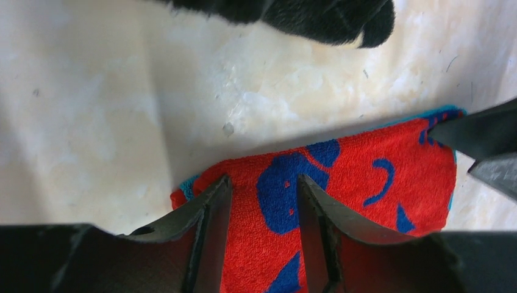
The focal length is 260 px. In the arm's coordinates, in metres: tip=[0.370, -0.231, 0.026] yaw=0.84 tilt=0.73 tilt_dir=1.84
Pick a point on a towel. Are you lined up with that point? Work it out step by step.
Towel: at (383, 169)
Where the gripper would land if lowered vertically: (256, 175)
Offset right in the image ≈ 0.110 m
Offset up in the image ≈ -0.014 m (as if seen from straight overhead; perspective puts the point's pixel above the landing spot)
Image right, in the arm's axes = (cos(yaw), sin(yaw)) = (cos(0.84), sin(0.84)) = (0.667, 0.745)
Image up, in the arm's axes = (-sin(yaw), cos(yaw)) = (-0.745, 0.667)
Move = offset right * image right + offset up * image up = 0.110 * (0.667, 0.745) + (-0.014) * (-0.745, 0.667) = (0.084, 0.073) m
New position = tip + move = (0.370, -0.231) + (0.084, 0.073) = (0.454, -0.158) m
Length of the move = sqrt(0.084^2 + 0.073^2) = 0.111 m
Lined up (within 0.02 m)? 0.111 >= 0.02, so no
